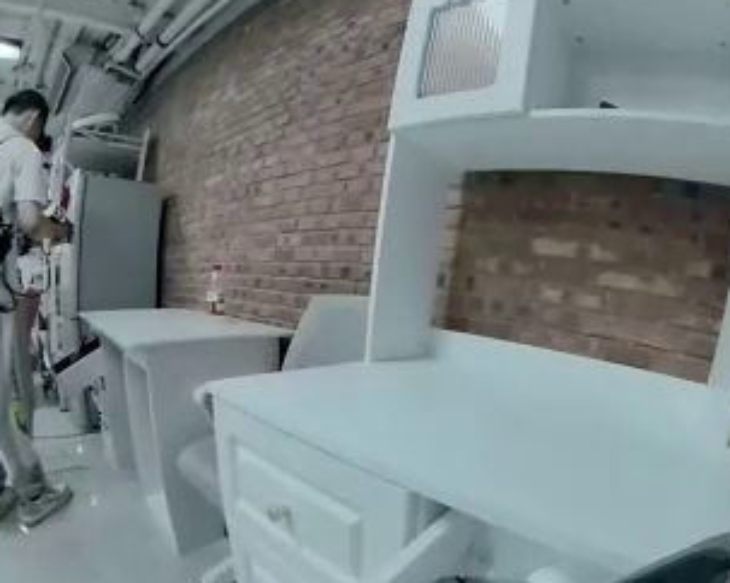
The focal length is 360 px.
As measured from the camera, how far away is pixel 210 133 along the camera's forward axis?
2.21 metres

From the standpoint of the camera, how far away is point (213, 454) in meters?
0.99

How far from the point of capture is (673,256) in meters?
0.66

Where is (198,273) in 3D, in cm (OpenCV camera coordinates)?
(-94.9, -13.2, 216.8)

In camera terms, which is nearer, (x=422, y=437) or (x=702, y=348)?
(x=422, y=437)

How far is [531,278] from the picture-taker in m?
0.89

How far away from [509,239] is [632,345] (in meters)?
0.42

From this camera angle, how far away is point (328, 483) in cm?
37.4

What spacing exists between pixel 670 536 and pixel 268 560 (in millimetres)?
548

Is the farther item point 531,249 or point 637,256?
point 531,249

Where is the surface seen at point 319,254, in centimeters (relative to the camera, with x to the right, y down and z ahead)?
(-17.1, -14.1, 145.0)

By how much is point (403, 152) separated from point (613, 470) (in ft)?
2.52

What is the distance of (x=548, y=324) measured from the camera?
846 millimetres

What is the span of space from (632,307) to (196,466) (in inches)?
47.61

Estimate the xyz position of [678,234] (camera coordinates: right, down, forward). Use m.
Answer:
(0.681, -0.179, 0.656)

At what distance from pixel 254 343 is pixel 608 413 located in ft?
3.69

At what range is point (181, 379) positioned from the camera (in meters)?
1.11

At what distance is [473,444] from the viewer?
0.38 meters

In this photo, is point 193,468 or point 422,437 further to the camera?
point 193,468

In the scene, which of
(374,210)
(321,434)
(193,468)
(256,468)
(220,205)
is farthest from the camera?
(220,205)

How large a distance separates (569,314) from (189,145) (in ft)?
8.22

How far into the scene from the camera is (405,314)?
906 millimetres

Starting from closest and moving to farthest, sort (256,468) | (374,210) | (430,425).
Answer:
(430,425) → (256,468) → (374,210)
